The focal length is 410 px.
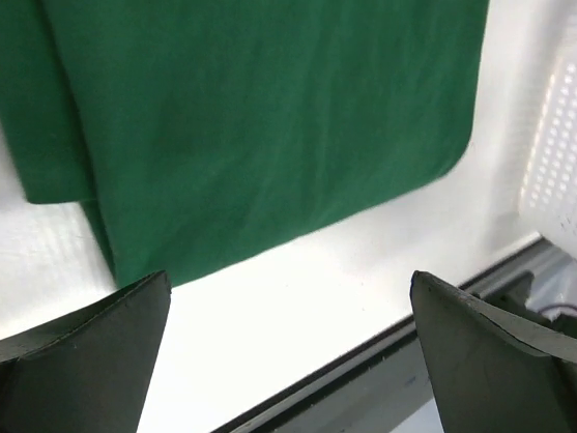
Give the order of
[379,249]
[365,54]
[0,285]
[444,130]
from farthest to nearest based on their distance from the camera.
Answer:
[379,249]
[444,130]
[365,54]
[0,285]

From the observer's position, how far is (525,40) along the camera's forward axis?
37.0cm

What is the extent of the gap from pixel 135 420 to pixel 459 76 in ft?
0.880

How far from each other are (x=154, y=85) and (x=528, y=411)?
0.170 m

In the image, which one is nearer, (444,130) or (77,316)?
(77,316)

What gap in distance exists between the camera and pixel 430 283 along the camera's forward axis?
12.8 centimetres

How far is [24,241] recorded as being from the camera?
177mm

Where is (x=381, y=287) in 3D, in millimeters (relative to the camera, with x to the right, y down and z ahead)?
(84, 64, 364)

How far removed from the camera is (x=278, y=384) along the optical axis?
0.321 meters

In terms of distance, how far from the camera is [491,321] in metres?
0.093

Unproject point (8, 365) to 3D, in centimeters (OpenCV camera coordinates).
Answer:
(-4.7, 2.5, 6.7)

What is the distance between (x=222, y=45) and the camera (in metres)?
0.187

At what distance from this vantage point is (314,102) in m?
0.223

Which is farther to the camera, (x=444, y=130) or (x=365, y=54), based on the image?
(x=444, y=130)

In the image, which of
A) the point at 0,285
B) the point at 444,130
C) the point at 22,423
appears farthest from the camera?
the point at 444,130

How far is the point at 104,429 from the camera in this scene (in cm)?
9.7

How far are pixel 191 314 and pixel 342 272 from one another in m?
0.128

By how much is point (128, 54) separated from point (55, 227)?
0.083 meters

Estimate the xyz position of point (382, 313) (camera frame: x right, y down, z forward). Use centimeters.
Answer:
(8.9, 9.2, 38.0)

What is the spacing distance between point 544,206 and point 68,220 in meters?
0.473

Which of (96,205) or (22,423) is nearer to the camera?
(22,423)

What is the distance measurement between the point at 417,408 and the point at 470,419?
1.546ft

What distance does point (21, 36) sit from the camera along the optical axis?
0.482ft
